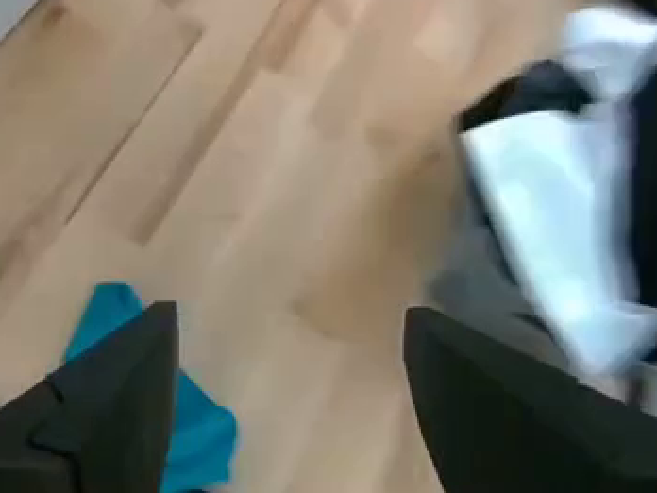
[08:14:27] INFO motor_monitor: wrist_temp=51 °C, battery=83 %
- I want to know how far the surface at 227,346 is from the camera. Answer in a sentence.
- From the lens, the surface at 227,346 is about 34.6 centimeters away.
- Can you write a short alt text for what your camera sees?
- A dark two-fingered gripper hovers above a pale surface with a teal cloth on the left and a blurry black, white and grey pile on the right.
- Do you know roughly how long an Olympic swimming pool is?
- An Olympic swimming pool is 50 metres long.
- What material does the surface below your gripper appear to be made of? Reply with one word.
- Wood
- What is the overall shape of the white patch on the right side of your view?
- It is a long, roughly rectangular strip that runs diagonally.
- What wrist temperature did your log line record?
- The log line recorded a wrist temperature of 51 °C.
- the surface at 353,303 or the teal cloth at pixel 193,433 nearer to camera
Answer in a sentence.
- Depth-wise, of the surface at 353,303 and the teal cloth at pixel 193,433, the nearer is the teal cloth at pixel 193,433.
